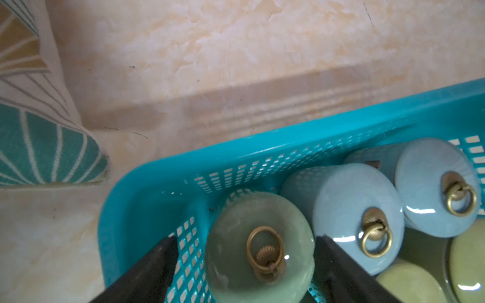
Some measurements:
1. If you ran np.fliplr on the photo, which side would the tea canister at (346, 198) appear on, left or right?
left
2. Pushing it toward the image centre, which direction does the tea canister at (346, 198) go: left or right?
left
